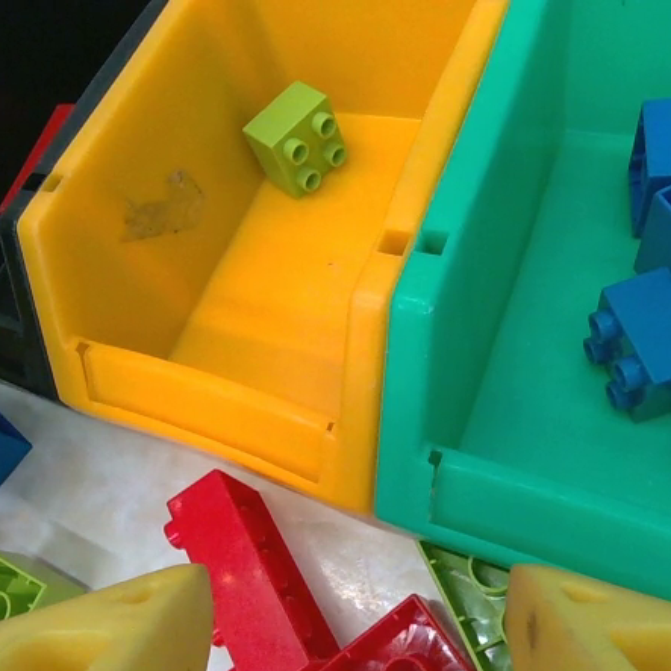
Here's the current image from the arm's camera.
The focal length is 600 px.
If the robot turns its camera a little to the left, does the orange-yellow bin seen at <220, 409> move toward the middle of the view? yes
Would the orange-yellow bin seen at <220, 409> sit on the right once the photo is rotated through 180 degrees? yes
